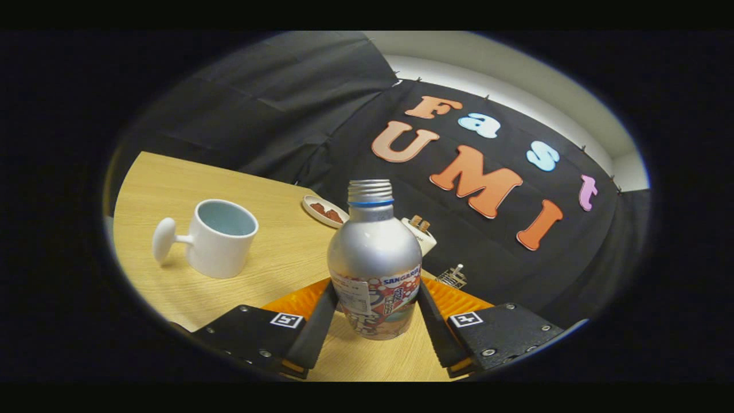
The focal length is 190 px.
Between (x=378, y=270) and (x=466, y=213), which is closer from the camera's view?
(x=378, y=270)

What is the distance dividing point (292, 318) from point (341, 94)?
3.458ft

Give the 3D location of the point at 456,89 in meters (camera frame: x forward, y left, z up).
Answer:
(0.733, -0.463, 0.792)

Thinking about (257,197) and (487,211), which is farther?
(487,211)

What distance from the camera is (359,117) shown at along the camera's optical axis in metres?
0.888

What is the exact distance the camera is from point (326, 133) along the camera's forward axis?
0.896m

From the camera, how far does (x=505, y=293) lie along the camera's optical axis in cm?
62.8

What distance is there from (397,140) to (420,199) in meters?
0.346

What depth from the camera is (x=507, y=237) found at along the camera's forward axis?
2.130 feet

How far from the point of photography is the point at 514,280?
0.619m

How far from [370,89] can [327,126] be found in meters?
0.371

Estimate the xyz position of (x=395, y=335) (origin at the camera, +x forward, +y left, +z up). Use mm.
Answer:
(127, -20, -119)

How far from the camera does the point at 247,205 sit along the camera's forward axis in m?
0.384

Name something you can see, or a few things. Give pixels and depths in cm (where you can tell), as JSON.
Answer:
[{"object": "silver bottle", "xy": [376, 252], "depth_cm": 9.8}, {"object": "orange ribbed coaster", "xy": [459, 295], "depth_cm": 10.0}, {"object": "white cup", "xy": [221, 238], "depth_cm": 13.7}, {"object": "wooden table", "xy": [286, 258], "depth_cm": 31.6}, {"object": "small oval dish", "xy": [324, 211]}]

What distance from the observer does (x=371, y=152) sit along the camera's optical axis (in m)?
0.884

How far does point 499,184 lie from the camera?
669 mm

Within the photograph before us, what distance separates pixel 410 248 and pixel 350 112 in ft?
3.383

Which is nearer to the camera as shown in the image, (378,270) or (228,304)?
(378,270)
